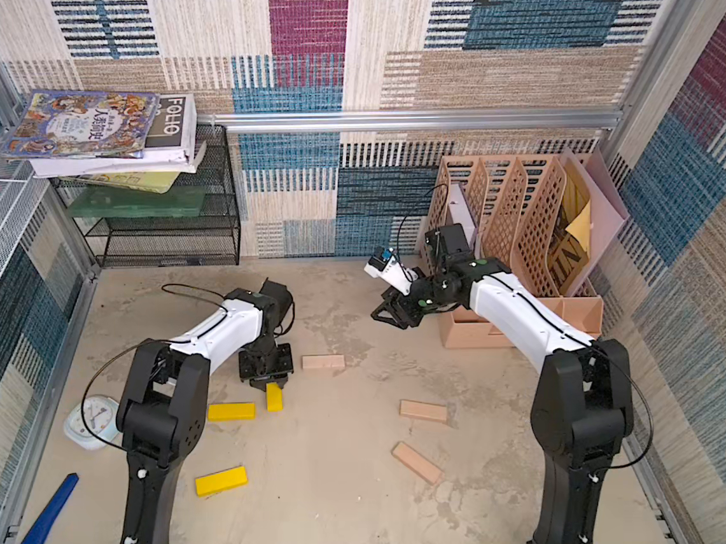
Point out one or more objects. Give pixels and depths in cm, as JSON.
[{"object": "black wire shelf rack", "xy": [122, 219], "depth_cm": 116.2}, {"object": "black folio book", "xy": [172, 147], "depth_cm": 82.0}, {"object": "green folder on shelf", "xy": [86, 201], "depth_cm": 101.4}, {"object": "colourful picture book", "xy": [60, 124], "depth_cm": 83.0}, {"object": "yellow black paper in organizer", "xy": [569, 249], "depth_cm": 100.8}]
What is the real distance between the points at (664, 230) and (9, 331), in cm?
124.5
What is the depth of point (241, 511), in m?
0.852
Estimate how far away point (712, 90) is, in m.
0.770
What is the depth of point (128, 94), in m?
0.893
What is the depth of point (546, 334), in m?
0.582
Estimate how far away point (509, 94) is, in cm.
94.2
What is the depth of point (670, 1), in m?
0.812
